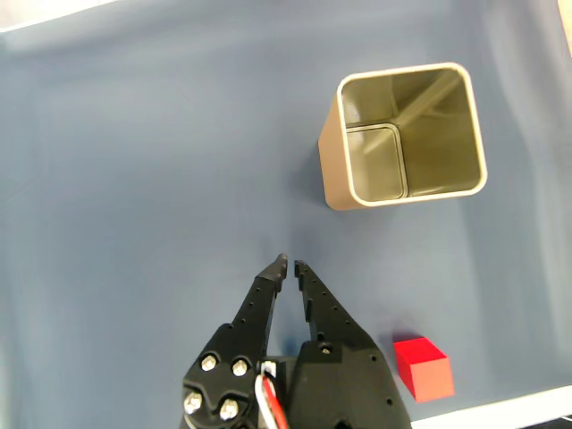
Can you tell how far pixel (112, 372) is from the camera?
[A] 91.4 cm
[B] 20.3 cm
[C] 55.3 cm
[D] 33.5 cm
B
Along the viewing direction, how far away is pixel (172, 343)?
[A] 20.4 cm
[B] 29.7 cm
A
Can you measure pixel (112, 372) to pixel (160, 333)?
[A] 8.5 cm
[B] 12.7 cm
[C] 5.7 cm
[D] 19.0 cm
C
What's the length of the vector from pixel (508, 406) to pixel (239, 250)?
[A] 13.8 cm
[B] 27.2 cm
B
